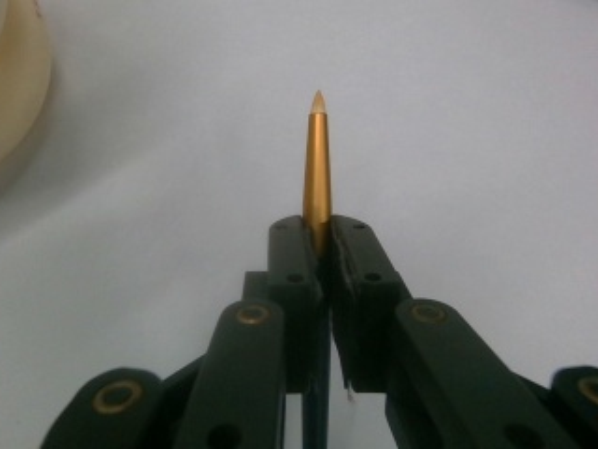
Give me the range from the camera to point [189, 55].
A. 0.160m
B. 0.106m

A.

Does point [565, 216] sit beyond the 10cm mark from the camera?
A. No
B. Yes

B.

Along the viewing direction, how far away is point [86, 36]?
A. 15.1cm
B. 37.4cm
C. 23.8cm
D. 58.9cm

A.

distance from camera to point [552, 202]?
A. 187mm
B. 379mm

A.

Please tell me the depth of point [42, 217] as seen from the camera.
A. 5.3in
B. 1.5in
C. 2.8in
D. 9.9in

A.

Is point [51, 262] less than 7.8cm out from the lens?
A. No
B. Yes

A.

